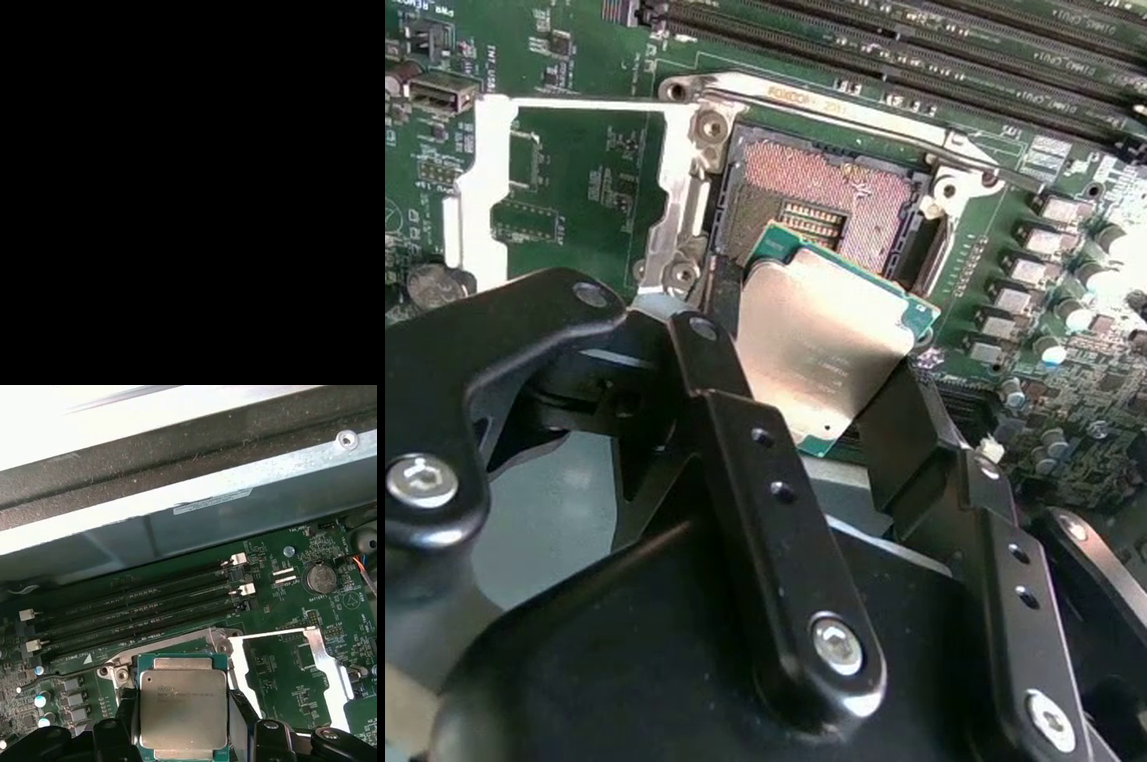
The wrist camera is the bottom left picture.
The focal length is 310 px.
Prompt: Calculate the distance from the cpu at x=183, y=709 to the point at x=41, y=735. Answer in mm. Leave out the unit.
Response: 66

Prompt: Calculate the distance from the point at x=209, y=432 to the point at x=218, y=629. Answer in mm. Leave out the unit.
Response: 159

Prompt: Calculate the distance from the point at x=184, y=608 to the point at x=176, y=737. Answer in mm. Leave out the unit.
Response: 89

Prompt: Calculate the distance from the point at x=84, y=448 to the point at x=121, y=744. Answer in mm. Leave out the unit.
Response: 83

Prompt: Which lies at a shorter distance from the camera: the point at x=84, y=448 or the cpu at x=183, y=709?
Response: point at x=84, y=448

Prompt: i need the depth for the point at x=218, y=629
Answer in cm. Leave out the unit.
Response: 21.3

